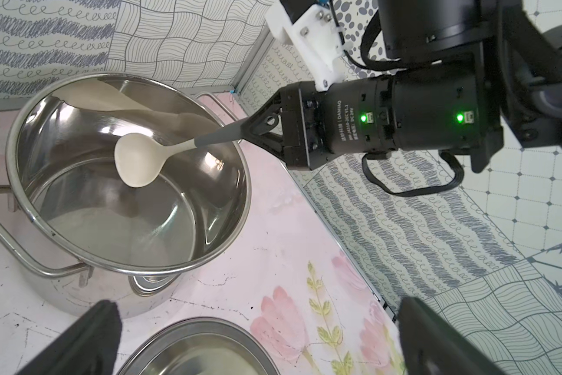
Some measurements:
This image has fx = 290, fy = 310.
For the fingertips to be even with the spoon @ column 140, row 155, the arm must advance thirty-three centimetres.
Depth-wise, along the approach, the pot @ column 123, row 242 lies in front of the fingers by twenty-six centimetres.
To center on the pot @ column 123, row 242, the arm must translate left.
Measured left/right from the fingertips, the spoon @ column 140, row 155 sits eighteen centimetres left.
